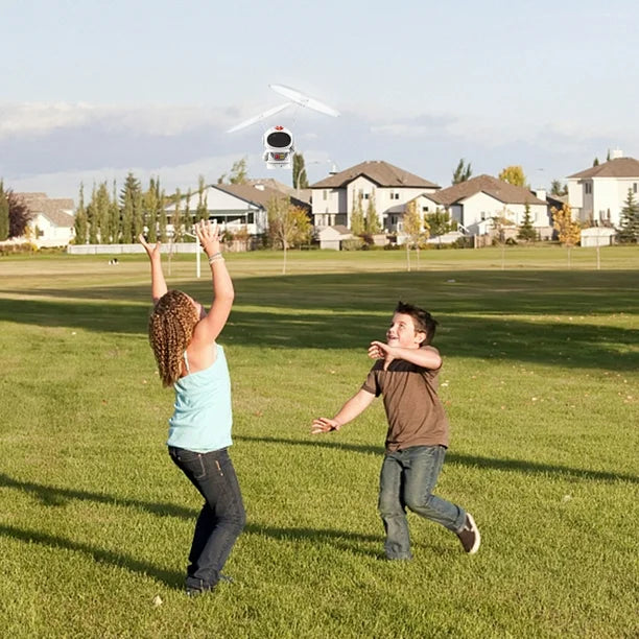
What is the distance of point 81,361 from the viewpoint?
21.9 metres

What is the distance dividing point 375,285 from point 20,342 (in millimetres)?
35042

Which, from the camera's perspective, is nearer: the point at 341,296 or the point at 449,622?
the point at 449,622

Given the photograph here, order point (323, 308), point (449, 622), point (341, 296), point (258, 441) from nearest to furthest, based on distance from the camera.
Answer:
1. point (449, 622)
2. point (258, 441)
3. point (323, 308)
4. point (341, 296)

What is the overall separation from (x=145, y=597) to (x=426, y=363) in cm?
211

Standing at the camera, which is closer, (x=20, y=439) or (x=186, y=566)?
(x=186, y=566)

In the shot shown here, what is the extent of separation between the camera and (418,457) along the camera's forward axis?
745 centimetres

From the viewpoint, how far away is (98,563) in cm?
758

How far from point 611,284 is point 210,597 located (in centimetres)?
5065

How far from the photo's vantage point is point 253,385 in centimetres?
1831

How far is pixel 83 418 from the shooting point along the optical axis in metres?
14.5

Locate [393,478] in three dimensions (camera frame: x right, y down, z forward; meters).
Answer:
(0.46, 0.99, 7.52)

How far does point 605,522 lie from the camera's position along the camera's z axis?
8.71 metres

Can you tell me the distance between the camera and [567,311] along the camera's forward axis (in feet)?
119

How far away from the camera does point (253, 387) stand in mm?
18047

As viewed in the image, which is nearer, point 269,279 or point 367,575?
point 367,575

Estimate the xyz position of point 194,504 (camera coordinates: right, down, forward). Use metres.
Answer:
(-0.96, 1.43, 9.34)

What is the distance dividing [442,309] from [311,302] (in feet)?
21.9

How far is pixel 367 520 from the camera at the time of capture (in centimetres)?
883

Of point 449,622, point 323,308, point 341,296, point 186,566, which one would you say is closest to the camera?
point 449,622

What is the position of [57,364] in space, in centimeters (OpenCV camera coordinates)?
(-462, 80, 2141)

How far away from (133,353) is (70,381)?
4.84 metres

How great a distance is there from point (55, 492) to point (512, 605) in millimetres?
4593
